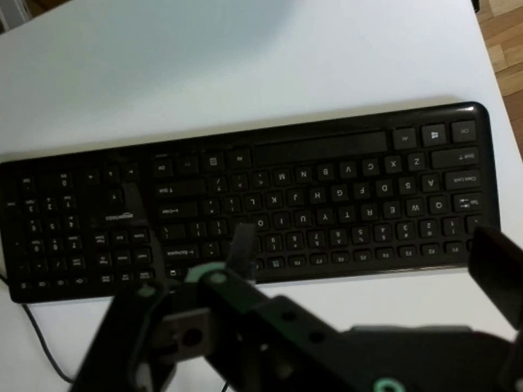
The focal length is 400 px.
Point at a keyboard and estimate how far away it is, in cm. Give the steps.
Position in the image: (363, 191)
Opposite edges: (2, 242), (495, 179)
Apparent size = √((495 − 2)² + (242 − 179)²) = 497 px
True size ≈ 44.8 cm
Distance = focal length × true size ÷ apparent size = 400 × 44.8 ÷ 497 = 36.1 cm
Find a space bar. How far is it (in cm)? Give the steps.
Position in the image: (363, 143)
Opposite edges: (255, 156), (386, 141)
Apparent size = √((386 − 255)² + (156 − 141)²) = 132 px
True size ≈ 11.2 cm
Distance = focal length × true size ÷ apparent size = 400 × 11.2 ÷ 132 = 33.9 cm
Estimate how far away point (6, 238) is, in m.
0.380
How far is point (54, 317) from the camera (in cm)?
40.6
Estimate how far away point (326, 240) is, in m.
0.347
